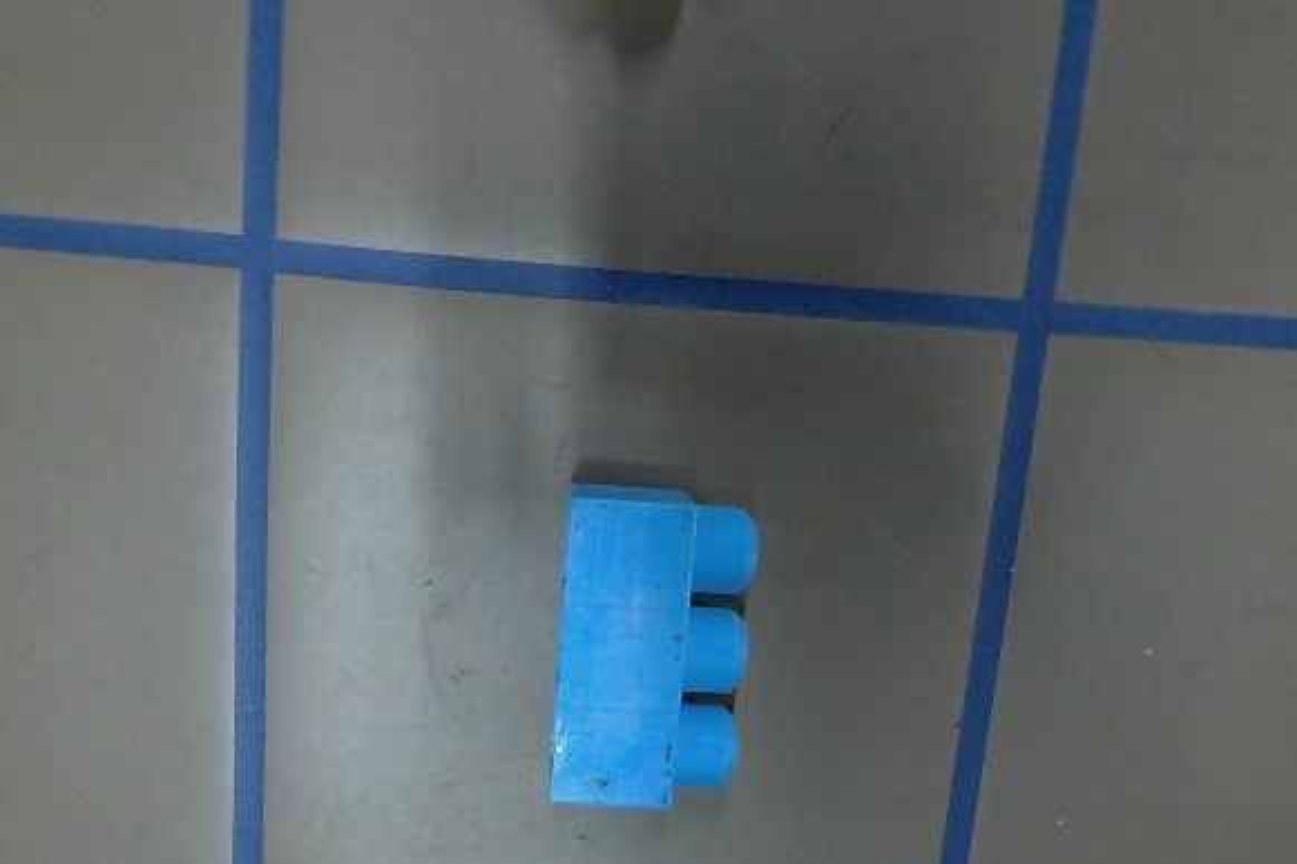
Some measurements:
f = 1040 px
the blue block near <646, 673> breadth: 2.3 in.
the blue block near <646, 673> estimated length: 3.8 in.
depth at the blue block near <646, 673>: 12.2 in.
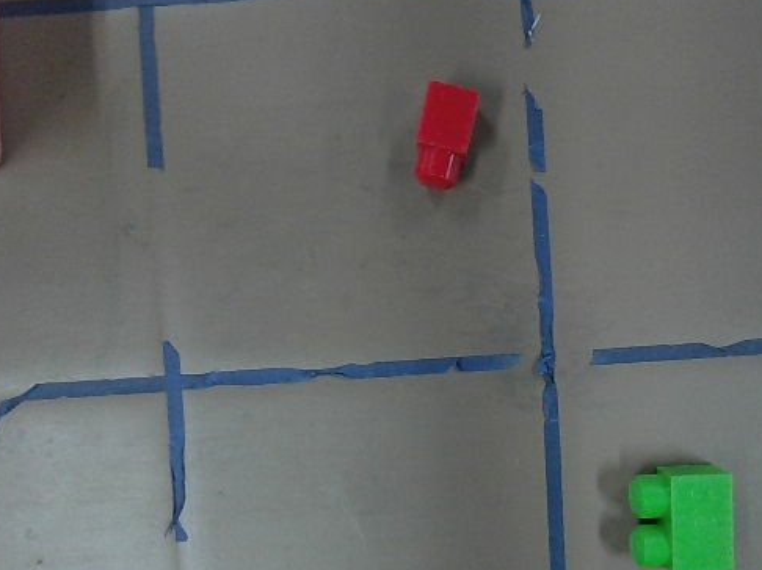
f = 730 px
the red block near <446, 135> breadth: 1.3 in.
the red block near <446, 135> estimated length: 2.4 in.
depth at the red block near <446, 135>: 16.7 in.
